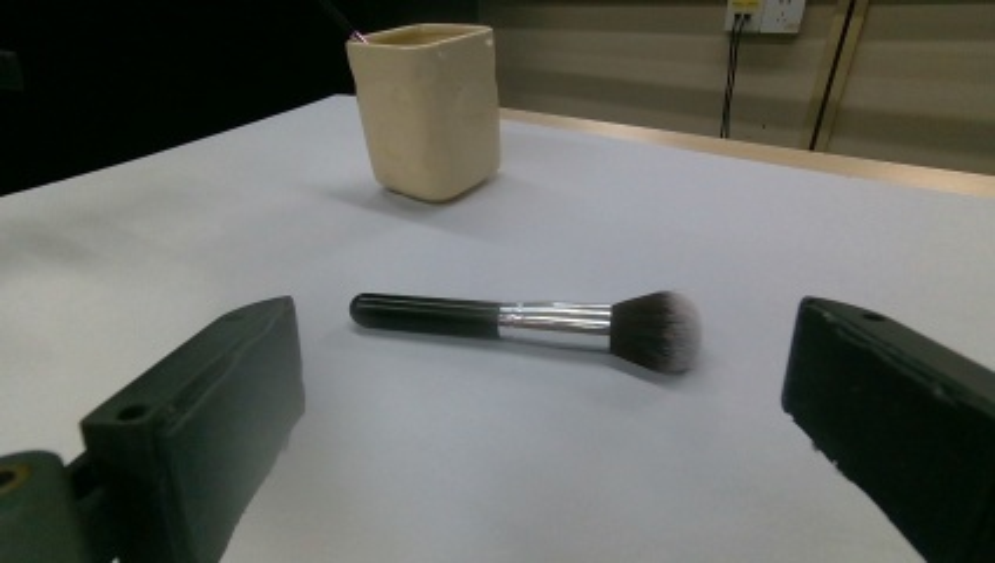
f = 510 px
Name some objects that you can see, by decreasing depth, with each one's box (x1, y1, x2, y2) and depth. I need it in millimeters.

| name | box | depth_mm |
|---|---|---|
| beige ceramic cup | [347, 23, 500, 202] | 323 |
| black makeup brush | [350, 291, 699, 373] | 210 |

